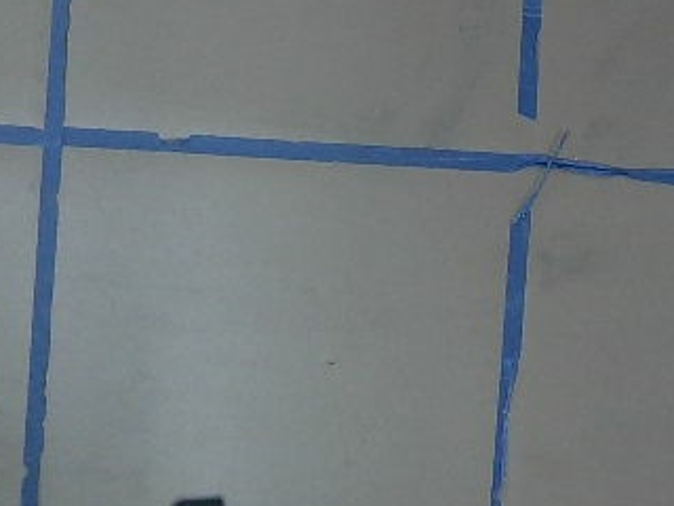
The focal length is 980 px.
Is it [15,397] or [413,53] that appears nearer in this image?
[413,53]

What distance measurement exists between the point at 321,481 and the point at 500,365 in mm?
110

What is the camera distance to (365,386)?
0.513m

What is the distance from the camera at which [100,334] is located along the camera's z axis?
527 mm

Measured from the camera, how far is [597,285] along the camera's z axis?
0.495 m

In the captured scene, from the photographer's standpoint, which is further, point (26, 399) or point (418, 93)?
point (26, 399)

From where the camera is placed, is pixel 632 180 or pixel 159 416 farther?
pixel 159 416

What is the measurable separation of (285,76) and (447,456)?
0.696 feet

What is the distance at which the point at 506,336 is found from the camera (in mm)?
502

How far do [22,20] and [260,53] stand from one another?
0.125 metres

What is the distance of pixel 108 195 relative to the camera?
1.707 ft

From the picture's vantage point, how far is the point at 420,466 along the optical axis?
0.513 meters

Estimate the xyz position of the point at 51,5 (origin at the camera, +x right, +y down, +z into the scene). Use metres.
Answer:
(-0.147, -0.128, 0.516)

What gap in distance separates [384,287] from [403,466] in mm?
92

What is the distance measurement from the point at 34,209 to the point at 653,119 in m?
0.323

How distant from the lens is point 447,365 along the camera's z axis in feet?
1.663

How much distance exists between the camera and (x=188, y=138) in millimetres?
513

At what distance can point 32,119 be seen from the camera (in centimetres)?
52.2

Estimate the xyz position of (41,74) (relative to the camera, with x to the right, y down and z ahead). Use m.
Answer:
(-0.152, -0.093, 0.519)

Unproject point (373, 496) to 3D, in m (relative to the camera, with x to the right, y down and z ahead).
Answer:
(0.020, 0.124, 0.517)

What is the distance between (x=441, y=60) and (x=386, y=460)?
20.8cm
